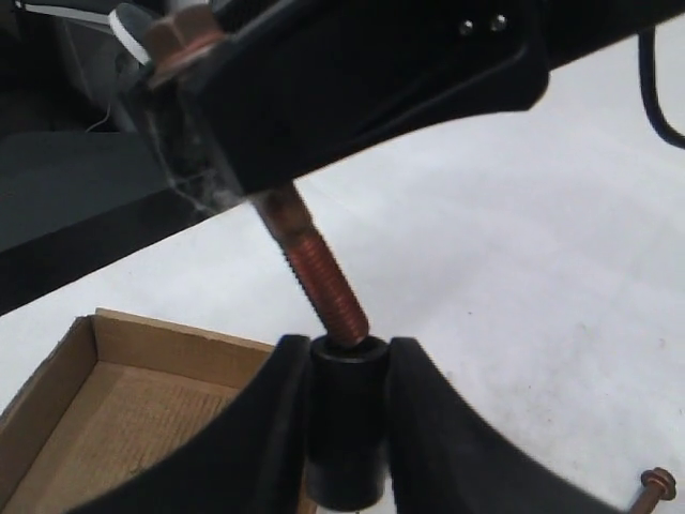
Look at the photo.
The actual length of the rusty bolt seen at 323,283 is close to four centimetres.
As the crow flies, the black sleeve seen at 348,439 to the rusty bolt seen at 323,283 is three centimetres.
